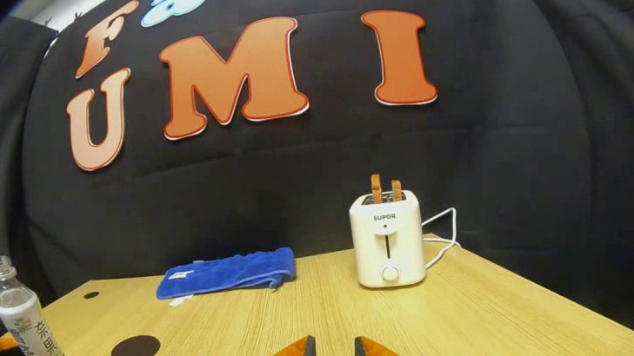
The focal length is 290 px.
What is the direct line distance between the spot at pixel <250, 349> and the spot at pixel <502, 122>? I need it in centimetres. About 73.4cm apart.
Tell me the distance between the spot at pixel <258, 126> and the spot at pixel <332, 88>. I need it in centimetres. It comes to 19.6cm.
Need depth of the spot at pixel <397, 170> from the camera. I need it in centimetres. Close to 63.4cm.
How far away does the spot at pixel <258, 126> sit from the point where this was shot? I need it in centimetres. It's 62.8cm away.
How far does the spot at pixel <332, 88> lie from the point of view of this shot? I need it in centimetres. Estimated at 62.2cm.
What is the distance between the camera and the spot at pixel <250, 349>? I need it in centimetres. Its depth is about 28.1cm.
what depth is the spot at pixel <250, 237> at
I need it in centimetres. Maybe 64.6cm.
Can you tell how far the spot at pixel <384, 141> is from the camera? I need it in centimetres. Roughly 62.9cm from the viewpoint.
